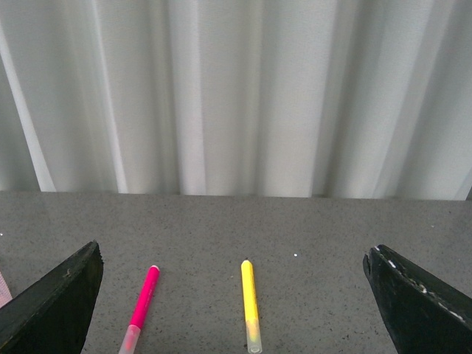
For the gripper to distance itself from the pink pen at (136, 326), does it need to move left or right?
right
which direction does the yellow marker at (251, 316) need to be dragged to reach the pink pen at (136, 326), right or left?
left
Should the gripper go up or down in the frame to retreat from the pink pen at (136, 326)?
up
